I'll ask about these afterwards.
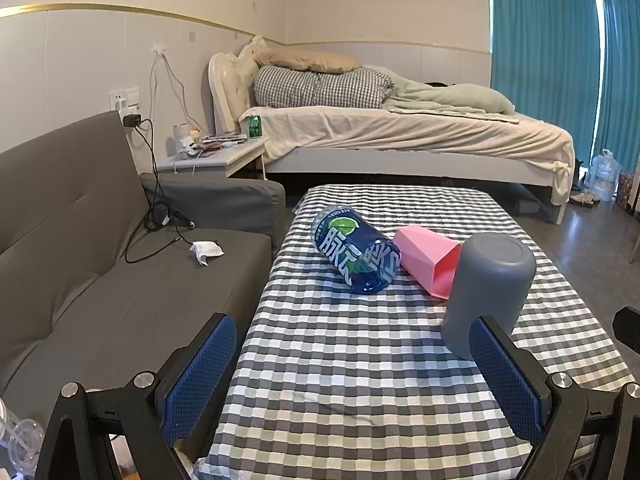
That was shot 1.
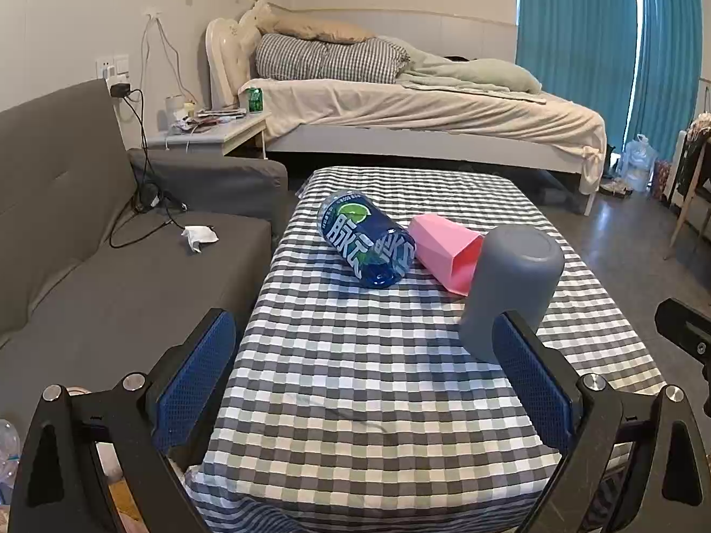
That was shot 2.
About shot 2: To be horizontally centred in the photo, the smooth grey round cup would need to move left.
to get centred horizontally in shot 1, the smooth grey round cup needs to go left.
